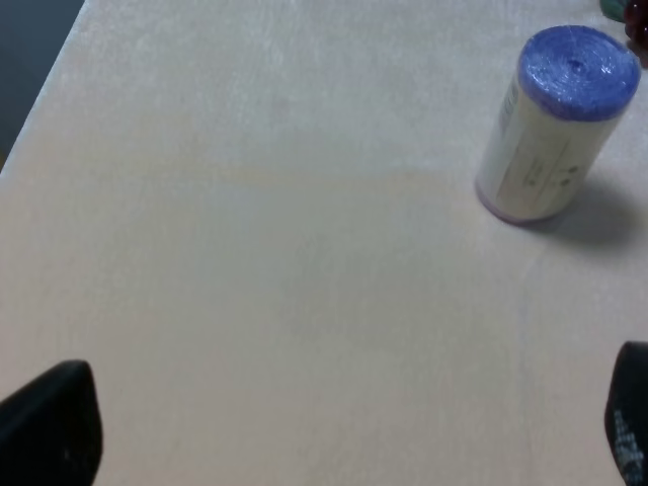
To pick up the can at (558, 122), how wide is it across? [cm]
6.0 centimetres
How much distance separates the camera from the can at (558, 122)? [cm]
32.9 centimetres
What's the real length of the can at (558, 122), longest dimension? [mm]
126 millimetres
